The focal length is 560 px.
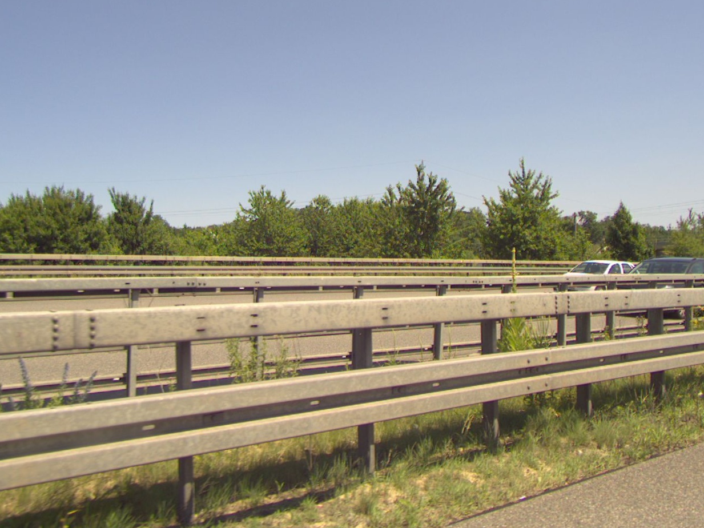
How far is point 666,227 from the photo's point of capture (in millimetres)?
58435

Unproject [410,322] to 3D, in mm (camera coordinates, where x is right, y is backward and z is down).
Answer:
(399, -4005, 391)

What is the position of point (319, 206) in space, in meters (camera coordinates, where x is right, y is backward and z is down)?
(-2.97, -50.50, -4.92)

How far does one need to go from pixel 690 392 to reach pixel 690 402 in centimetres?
16

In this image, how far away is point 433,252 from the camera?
112 feet

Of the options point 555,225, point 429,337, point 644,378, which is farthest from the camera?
point 555,225

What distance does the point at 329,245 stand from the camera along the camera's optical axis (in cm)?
5168

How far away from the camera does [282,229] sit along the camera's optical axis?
154 feet

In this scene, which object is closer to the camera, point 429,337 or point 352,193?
point 429,337

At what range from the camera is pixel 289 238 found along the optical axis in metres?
46.5

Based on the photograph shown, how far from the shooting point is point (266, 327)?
3.33 meters

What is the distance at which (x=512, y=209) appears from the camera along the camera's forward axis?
128 feet

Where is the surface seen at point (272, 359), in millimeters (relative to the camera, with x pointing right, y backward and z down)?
(-729, -5061, 836)

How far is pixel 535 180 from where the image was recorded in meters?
40.1

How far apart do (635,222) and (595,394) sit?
153 feet

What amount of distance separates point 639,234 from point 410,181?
2495cm

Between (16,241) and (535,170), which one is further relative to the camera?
(535,170)

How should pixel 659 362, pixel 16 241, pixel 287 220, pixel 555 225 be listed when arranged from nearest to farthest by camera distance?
pixel 659 362
pixel 16 241
pixel 555 225
pixel 287 220

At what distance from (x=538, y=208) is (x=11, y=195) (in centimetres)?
3684

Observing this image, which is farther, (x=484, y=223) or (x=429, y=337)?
(x=484, y=223)

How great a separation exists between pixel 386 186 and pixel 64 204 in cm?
2248

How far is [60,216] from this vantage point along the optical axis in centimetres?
3849

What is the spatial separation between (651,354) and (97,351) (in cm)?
512
